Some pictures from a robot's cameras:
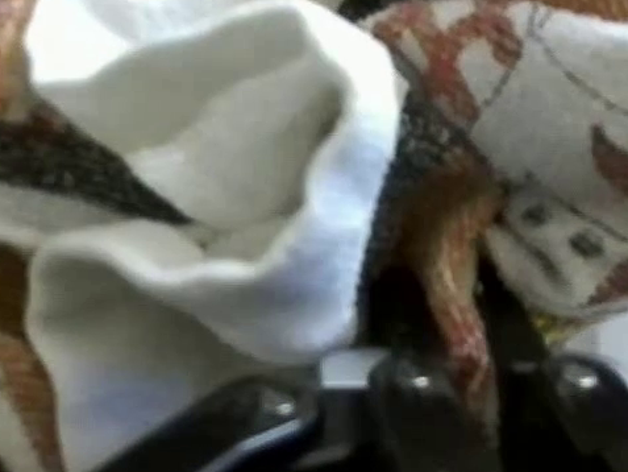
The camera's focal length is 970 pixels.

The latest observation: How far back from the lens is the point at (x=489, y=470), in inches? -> It's 4.0 inches away.
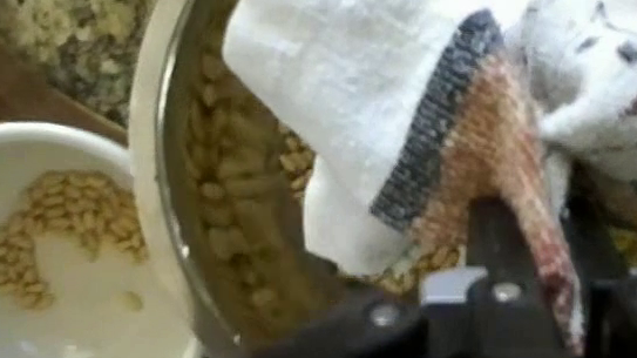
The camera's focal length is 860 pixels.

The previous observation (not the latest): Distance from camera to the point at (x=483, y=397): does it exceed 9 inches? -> no
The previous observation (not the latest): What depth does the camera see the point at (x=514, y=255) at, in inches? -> It's about 5.6 inches away.
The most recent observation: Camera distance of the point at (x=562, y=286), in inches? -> The camera is 5.3 inches from the point at (x=562, y=286).
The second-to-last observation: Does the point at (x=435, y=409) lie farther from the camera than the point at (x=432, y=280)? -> no
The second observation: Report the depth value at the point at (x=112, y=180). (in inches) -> Looks like 14.3 inches.
